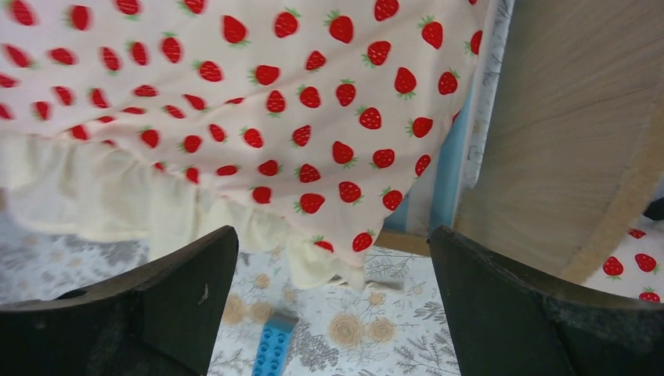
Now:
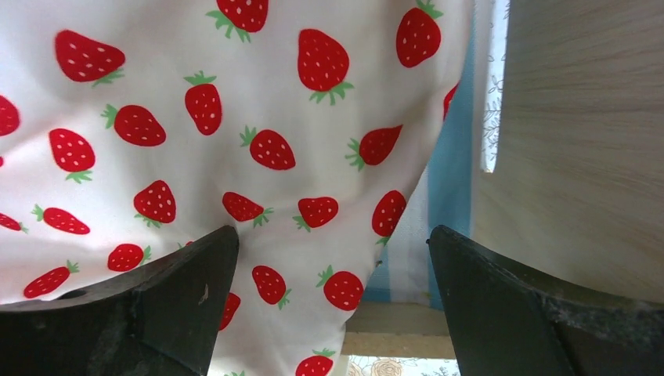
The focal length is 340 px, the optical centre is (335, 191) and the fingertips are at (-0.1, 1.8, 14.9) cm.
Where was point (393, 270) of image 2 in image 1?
[409, 213]
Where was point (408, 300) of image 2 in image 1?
[416, 232]
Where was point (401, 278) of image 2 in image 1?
[412, 219]
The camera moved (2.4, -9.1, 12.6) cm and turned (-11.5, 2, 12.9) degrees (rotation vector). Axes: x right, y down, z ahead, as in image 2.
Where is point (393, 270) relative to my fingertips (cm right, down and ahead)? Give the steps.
In image 1: (409, 213)
Lens distortion: small
With the camera's turn undone = (409, 213) rotated by (11.5, -2, -12.9) degrees = (393, 129)
Parallax in y = 129 - 270 = -141 px
Pixels from centre = 129 - 191 = -62 px
Depth = (focal length × move down - pixels from centre × move ahead) / parallax = (340 × (-9.1) - (-62) × 12.6) / (-141) = (-3094 - (-781.2)) / (-141) = -2312.8 / (-141) = 16.4 cm
Right of the camera = (x - centre x) × depth / focal length = (393 - 335) × 16.4 / 340 = 2.8 cm
Down from the camera = (y - centre y) × depth / focal length = (270 - 191) × 16.4 / 340 = 3.8 cm
Offset = (right, down, depth) - fingertips = (2.8, 3.8, 16.4) - (-0.1, 1.8, 14.9) = (2.9, 2.0, 1.5) cm
Would closing now pinch that exact spot? no
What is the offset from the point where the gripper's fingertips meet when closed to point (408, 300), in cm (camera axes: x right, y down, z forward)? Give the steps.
In image 1: (416, 232)
Lens distortion: small
With the camera's turn undone = (416, 232) rotated by (11.5, -2, -12.9) degrees = (403, 146)
Parallax in y = 146 - 300 = -154 px
Pixels from centre = 146 - 191 = -45 px
Depth = (focal length × move down - pixels from centre × move ahead) / parallax = (340 × (-9.1) - (-45) × 12.6) / (-154) = (-3094 - (-567)) / (-154) = -2527 / (-154) = 16.4 cm
Right of the camera = (x - centre x) × depth / focal length = (408 - 335) × 16.4 / 340 = 3.5 cm
Down from the camera = (y - centre y) × depth / focal length = (300 - 191) × 16.4 / 340 = 5.3 cm
Offset = (right, down, depth) - fingertips = (3.5, 5.3, 16.4) - (-0.1, 1.8, 14.9) = (3.6, 3.5, 1.5) cm
Would closing now pinch that exact spot? no
